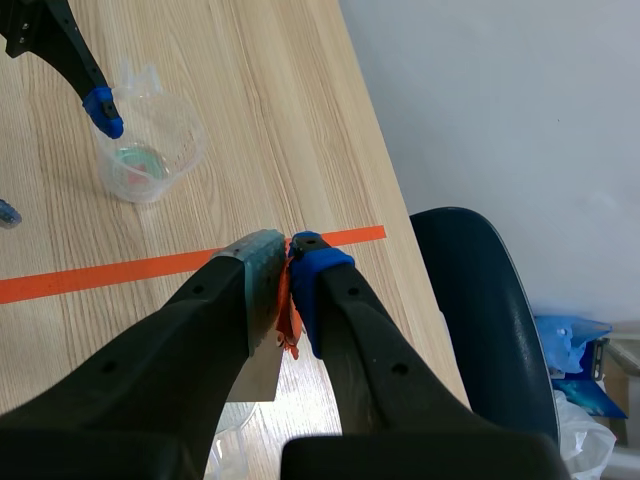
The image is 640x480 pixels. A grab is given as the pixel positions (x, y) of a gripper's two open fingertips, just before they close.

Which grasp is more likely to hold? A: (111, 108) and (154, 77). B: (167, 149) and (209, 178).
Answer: B

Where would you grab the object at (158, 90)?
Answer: [[173, 154], [203, 174]]

